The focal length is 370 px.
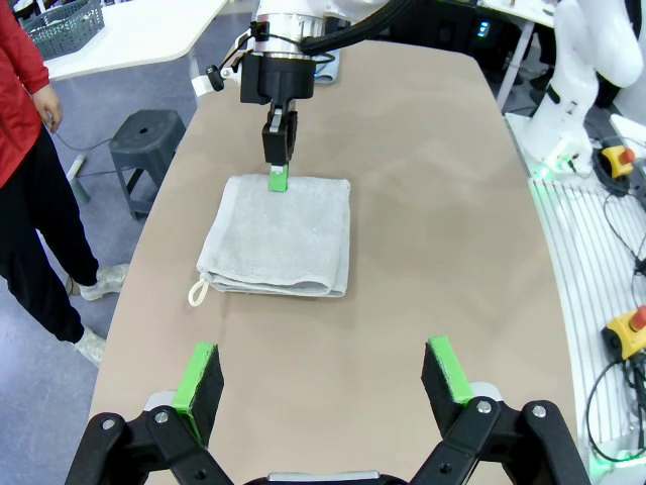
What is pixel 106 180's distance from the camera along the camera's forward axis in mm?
1729

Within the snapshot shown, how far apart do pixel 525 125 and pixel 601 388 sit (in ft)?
2.221

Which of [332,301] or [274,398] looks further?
[332,301]

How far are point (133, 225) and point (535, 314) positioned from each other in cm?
165.7

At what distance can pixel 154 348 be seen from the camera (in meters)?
0.396

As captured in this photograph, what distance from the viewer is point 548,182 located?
750mm

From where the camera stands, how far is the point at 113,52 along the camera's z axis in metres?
0.821

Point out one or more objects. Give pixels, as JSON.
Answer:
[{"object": "dark mesh basket", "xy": [62, 24]}]

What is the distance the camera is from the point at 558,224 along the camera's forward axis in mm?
686

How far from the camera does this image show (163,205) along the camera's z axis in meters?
0.510

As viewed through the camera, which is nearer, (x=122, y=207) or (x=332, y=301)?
(x=332, y=301)

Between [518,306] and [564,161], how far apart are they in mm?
522

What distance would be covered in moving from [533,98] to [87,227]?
9.303 feet

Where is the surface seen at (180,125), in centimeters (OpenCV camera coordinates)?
(-58.0, -50.5, 136.6)

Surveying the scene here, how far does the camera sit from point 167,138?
1.280 m

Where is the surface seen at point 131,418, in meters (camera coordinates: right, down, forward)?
(-0.216, 0.193, 0.347)

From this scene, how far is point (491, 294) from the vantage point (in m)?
0.443

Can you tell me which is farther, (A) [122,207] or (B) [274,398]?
(A) [122,207]
